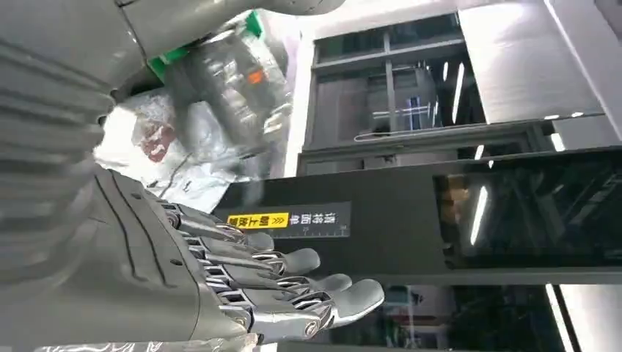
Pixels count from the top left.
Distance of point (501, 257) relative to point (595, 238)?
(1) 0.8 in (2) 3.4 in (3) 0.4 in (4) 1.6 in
2
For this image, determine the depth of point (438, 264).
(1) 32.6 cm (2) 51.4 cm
1
